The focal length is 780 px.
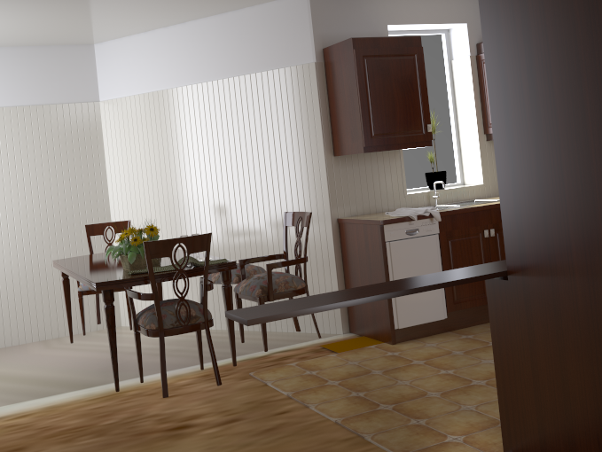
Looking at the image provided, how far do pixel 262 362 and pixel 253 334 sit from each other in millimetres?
890

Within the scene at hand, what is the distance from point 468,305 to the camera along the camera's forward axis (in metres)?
5.41

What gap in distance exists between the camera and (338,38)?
5593 millimetres

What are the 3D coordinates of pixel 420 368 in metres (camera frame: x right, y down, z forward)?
(0.68, 0.80, 4.56)

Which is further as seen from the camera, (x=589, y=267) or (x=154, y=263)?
(x=154, y=263)

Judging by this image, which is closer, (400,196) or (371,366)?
(371,366)

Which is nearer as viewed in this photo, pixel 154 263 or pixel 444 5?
pixel 154 263

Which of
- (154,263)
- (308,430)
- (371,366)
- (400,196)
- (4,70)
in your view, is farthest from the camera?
(4,70)

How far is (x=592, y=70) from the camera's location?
2202mm

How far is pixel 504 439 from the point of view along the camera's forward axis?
2831 mm

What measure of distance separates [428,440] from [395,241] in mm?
1893

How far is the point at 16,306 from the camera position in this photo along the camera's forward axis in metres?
6.51

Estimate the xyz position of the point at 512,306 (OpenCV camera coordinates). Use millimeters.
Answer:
(713, 269, 2685)

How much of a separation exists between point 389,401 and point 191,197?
112 inches

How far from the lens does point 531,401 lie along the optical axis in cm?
267

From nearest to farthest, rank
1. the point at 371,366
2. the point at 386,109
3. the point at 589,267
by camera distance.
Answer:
the point at 589,267 → the point at 371,366 → the point at 386,109

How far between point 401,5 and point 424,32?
455 millimetres

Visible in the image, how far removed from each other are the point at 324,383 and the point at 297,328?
549mm

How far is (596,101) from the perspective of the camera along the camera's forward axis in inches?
87.1

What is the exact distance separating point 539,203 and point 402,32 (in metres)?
3.90

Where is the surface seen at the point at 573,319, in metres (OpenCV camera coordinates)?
(0.83, 0.28, 2.43)

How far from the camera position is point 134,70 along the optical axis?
21.2 ft

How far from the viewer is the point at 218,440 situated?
3.74 m
